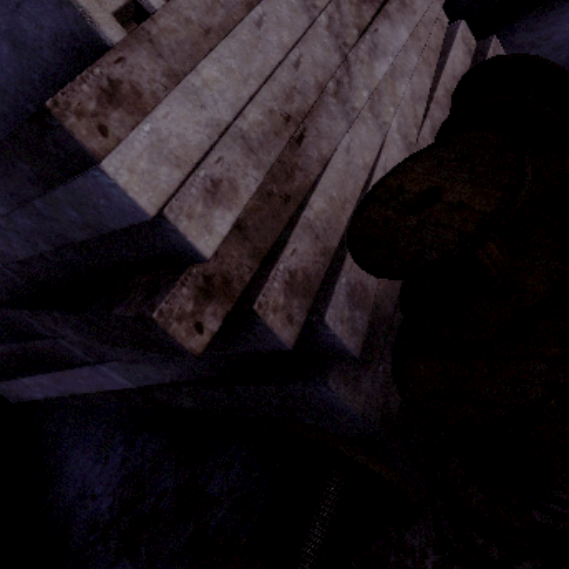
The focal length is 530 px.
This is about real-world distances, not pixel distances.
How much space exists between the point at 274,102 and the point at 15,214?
4.85 feet

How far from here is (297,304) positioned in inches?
105

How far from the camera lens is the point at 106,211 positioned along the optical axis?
2.31 m

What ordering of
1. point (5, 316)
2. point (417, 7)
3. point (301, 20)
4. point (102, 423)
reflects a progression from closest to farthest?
point (301, 20) < point (417, 7) < point (5, 316) < point (102, 423)

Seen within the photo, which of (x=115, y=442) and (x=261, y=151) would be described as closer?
(x=261, y=151)

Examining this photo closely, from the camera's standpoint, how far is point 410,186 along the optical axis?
8.15 feet

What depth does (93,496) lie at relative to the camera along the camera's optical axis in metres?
4.57

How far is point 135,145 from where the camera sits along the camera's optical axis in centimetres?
214

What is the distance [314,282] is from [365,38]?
170cm

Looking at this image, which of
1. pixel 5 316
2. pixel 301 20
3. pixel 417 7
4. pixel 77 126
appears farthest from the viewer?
pixel 5 316

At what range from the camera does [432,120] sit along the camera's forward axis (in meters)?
3.97

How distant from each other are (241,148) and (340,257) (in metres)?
0.80

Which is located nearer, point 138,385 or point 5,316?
point 138,385

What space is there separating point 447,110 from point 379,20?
45.7 inches

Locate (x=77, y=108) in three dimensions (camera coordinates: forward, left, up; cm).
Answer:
(201, 81, 69)

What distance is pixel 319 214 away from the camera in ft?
9.38

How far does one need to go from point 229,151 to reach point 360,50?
1.39 metres

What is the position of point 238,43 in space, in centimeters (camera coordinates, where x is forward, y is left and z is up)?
(255, 24, 123)

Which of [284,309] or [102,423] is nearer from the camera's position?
[284,309]

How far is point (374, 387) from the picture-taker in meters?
3.02

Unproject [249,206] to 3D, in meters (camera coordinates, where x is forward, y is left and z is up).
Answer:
(2.64, 0.17, 0.40)

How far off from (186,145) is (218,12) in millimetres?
794

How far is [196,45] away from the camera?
2.42 m
